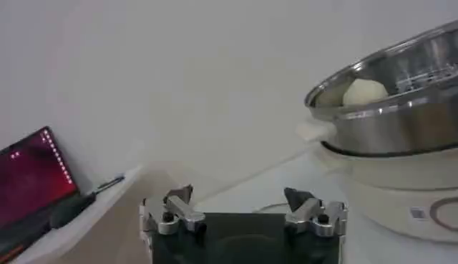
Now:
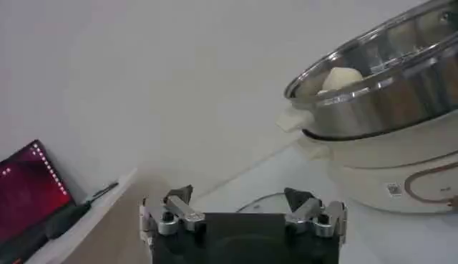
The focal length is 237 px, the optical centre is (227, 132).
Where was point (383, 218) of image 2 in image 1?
[400, 241]
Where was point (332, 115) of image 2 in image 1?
[355, 130]
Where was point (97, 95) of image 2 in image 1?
[111, 86]
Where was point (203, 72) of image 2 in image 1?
[219, 73]
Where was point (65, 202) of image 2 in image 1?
[70, 191]
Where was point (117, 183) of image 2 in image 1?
[123, 177]
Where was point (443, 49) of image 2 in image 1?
out of view
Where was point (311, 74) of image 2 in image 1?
[333, 83]
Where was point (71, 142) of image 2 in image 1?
[80, 131]
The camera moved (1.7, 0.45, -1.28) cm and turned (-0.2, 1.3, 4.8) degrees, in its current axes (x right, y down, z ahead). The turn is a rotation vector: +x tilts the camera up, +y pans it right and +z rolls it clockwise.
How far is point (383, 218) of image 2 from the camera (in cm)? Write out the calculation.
Match in image 1: (400, 241)
Lens distortion: small
Corrected for the turn = (400, 241) rotated by (0.2, -1.3, -4.8) degrees = (400, 224)
Shift in x = 400 - 383 = 17 px
Pixels from centre = 400 - 227 = 173 px
Depth = (focal length * move right - pixels from centre * move ahead) / shift = (237 * 1.7 - 173 * (-1.28)) / 17 = (402.9 - (-221.44)) / 17 = 624.34 / 17 = 36.7 cm
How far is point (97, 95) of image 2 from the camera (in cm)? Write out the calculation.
Match in image 1: (111, 86)
Lens distortion: small
Corrected for the turn = (111, 86) rotated by (0.2, -1.3, -4.8) degrees = (101, 95)
Shift in x = 101 - 97 = 4 px, too small to triangulate
Depth: about 71.0 cm
